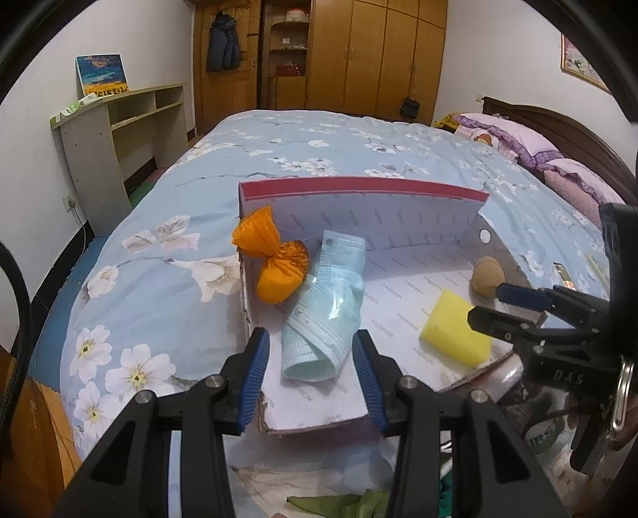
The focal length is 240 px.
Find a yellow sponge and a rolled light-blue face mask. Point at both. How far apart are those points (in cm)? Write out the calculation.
Yellow sponge: at (455, 331), depth ≈ 17.2 cm
Rolled light-blue face mask: at (327, 311), depth ≈ 17.5 cm
Difference in the image plane ≈ 11.0 cm
Depth difference = 17.5 − 17.2 = 0.3 cm
Total distance = √(difference in the image plane² + depth difference²) = √(11.0² + 0.3²) = 11.0 cm
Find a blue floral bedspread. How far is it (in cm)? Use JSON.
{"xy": [319, 152], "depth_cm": 50.4}
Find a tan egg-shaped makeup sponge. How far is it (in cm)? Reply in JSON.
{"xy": [487, 276], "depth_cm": 20.7}
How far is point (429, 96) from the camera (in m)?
2.146
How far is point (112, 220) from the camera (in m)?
0.988
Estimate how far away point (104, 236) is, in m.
1.041
